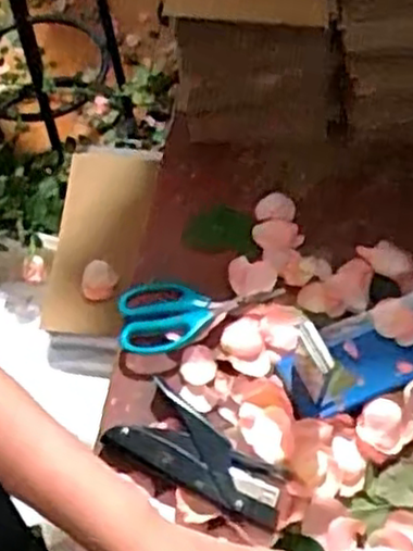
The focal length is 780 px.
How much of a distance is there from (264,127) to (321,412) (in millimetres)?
303

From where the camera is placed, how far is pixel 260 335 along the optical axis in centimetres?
71.5

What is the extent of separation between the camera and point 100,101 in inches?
71.83

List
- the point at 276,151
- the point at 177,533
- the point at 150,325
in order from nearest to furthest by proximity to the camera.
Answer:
the point at 177,533, the point at 150,325, the point at 276,151

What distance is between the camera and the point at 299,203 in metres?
0.821

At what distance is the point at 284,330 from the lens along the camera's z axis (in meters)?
0.711

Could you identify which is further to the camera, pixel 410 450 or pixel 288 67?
pixel 288 67

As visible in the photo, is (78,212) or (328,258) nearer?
(328,258)

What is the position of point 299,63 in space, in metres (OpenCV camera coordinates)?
(0.090, -0.206, 0.751)

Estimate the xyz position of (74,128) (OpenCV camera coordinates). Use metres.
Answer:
(-0.327, -0.363, 1.900)

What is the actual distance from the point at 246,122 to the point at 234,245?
0.131 meters

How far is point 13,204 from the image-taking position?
1.322 metres

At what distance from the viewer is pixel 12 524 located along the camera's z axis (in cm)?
31.4

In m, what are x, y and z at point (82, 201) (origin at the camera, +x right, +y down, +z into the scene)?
(-0.143, -0.085, 0.888)

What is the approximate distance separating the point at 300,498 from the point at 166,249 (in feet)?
0.964

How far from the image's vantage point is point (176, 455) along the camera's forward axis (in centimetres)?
65.9

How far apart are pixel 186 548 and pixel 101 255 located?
0.394 m

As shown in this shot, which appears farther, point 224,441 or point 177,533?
point 224,441

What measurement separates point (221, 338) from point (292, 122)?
9.36 inches

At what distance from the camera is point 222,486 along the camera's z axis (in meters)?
0.644

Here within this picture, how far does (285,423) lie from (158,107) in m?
1.242

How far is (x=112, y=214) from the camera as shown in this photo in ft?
2.846

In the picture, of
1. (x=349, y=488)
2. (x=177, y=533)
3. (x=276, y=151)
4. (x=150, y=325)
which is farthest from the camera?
(x=276, y=151)
